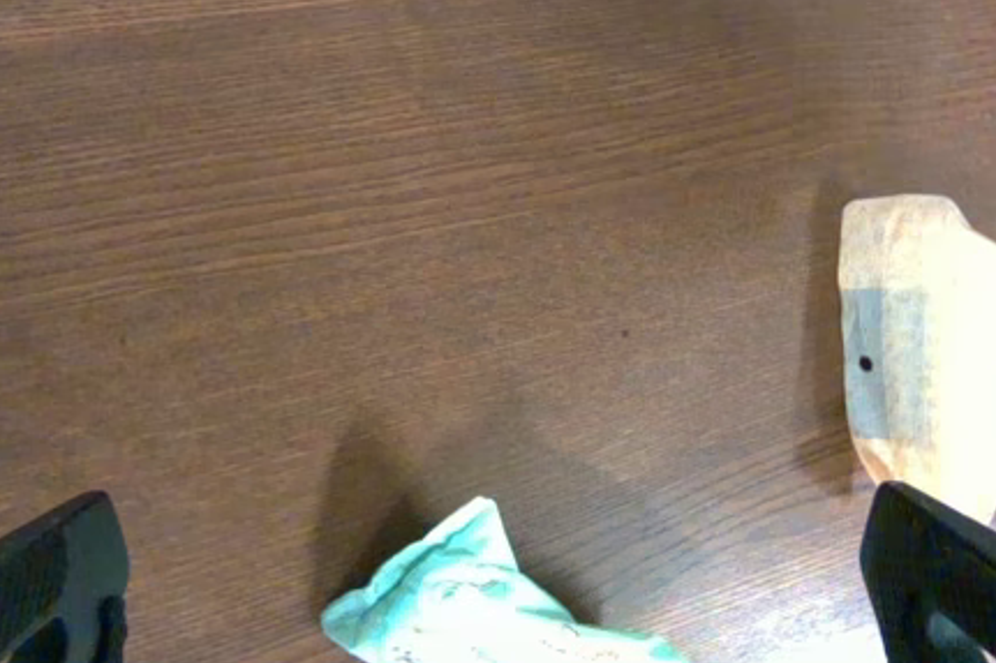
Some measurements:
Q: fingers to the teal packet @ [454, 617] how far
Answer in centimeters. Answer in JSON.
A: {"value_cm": 18.9}
